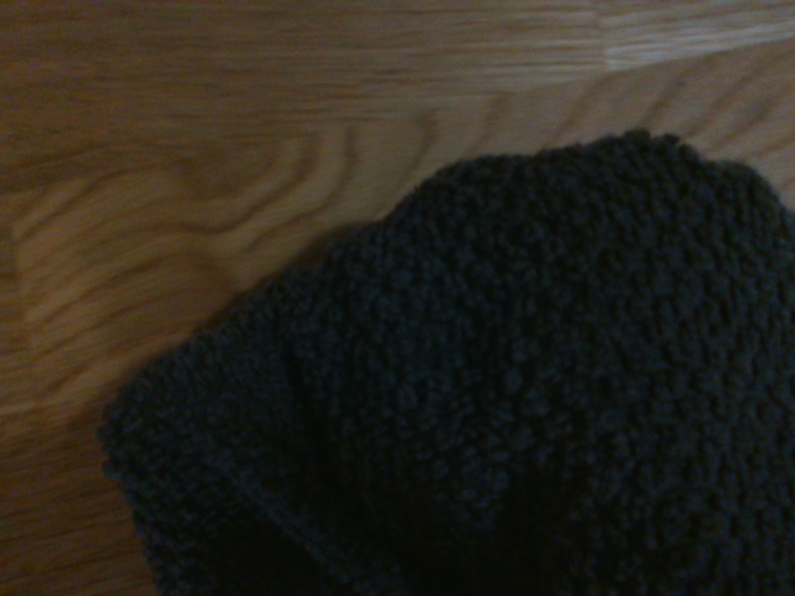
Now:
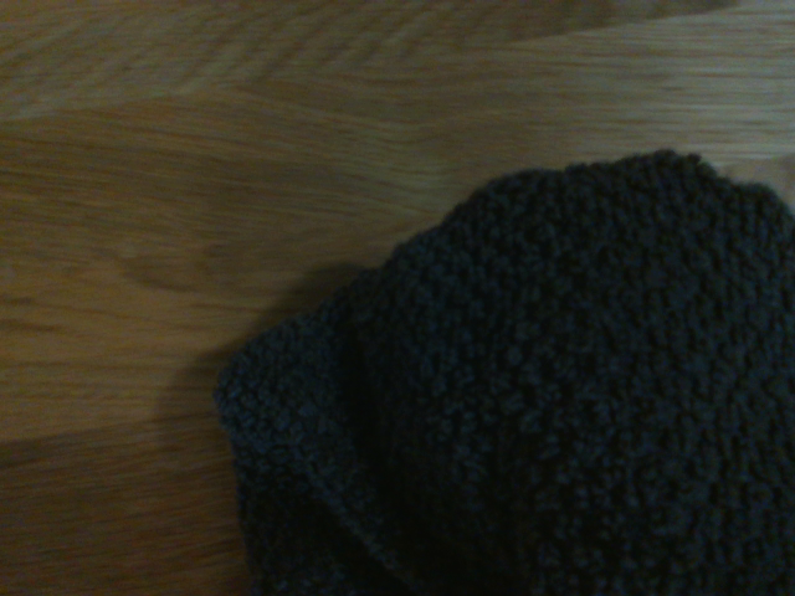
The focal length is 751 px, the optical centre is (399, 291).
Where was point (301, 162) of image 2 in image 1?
out of view
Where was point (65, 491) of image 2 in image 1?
out of view
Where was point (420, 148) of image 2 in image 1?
out of view
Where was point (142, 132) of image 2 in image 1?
out of view
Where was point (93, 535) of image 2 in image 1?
out of view
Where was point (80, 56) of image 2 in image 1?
out of view
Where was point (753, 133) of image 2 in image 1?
[369, 82]
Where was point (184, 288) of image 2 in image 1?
out of view
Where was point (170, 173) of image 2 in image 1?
out of view
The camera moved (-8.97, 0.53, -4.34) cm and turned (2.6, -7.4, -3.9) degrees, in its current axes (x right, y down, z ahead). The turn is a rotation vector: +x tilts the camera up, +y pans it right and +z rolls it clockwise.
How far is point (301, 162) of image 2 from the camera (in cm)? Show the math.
Match in image 1: out of view, so can't triangulate
Estimated depth: about 24.2 cm
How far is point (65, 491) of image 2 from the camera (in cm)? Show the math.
Match in image 1: out of view, so can't triangulate
Estimated depth: about 22.7 cm
